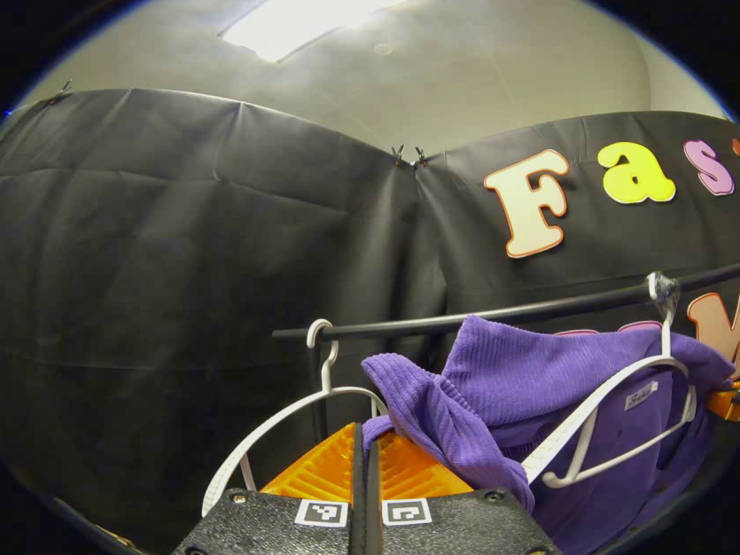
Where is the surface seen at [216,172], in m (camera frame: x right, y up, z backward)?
(-0.312, 0.250, -0.485)

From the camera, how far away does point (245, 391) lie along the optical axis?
0.418 meters

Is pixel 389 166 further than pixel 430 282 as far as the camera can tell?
Yes

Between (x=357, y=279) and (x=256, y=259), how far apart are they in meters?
0.245

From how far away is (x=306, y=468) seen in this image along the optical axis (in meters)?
0.083

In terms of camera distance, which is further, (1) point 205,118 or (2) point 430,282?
(2) point 430,282

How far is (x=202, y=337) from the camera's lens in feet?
1.287

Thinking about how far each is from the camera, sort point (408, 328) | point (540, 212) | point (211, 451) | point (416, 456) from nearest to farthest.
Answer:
point (416, 456) < point (408, 328) < point (211, 451) < point (540, 212)

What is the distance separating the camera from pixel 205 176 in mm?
465

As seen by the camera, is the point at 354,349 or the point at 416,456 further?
the point at 354,349

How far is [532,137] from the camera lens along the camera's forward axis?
0.704m

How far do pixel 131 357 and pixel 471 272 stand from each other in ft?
2.701

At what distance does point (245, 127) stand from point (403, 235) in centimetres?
56.0

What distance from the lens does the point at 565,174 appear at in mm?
606

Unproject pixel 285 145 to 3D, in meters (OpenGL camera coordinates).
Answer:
(-0.211, 0.382, -0.627)

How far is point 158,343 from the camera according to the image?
0.339m

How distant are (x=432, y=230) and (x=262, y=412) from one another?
2.565ft

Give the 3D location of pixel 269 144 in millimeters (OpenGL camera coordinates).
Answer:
(-241, 371, -593)

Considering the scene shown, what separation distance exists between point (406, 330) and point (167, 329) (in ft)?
1.206

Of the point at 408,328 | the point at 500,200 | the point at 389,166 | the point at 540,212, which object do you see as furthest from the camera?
the point at 389,166

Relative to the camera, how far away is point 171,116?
0.431 m

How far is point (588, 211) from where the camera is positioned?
0.550 meters

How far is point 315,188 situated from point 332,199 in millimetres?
55
